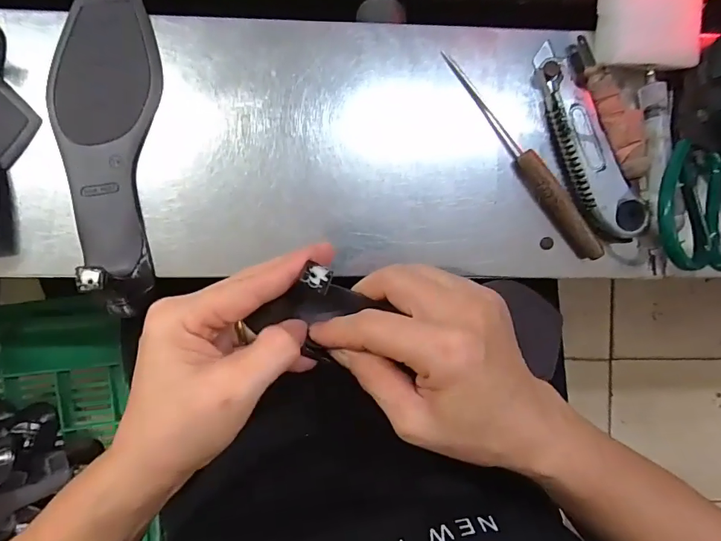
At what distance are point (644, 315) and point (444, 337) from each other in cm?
138.5

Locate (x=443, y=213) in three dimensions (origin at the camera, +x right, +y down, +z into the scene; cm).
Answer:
(6.7, -4.6, 35.2)

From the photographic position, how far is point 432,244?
0.357 metres

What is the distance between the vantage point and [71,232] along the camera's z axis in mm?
328

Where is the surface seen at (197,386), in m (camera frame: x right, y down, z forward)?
(-0.076, 0.054, 0.204)

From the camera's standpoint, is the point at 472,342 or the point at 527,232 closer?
the point at 472,342

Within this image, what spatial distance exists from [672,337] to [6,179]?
156.0cm

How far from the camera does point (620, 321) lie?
1.358 meters

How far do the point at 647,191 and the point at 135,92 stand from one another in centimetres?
40.2

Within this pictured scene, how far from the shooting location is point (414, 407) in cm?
22.1

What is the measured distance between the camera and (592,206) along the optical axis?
0.342 meters

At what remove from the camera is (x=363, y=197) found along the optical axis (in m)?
0.347

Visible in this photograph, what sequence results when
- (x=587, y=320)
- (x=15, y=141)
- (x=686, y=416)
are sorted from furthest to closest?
(x=686, y=416)
(x=587, y=320)
(x=15, y=141)

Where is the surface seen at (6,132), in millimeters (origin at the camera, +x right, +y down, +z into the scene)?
(-260, -101, 321)

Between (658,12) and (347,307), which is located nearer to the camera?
(347,307)

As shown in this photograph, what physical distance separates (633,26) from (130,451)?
17.03 inches

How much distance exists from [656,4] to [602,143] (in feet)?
0.360

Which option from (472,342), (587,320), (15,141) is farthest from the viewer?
(587,320)

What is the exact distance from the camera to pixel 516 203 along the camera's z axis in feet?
1.148

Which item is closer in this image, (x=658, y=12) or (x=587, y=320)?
(x=658, y=12)

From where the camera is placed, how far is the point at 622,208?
34.6 centimetres

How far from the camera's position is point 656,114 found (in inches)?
13.39

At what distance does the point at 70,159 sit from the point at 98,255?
74 millimetres
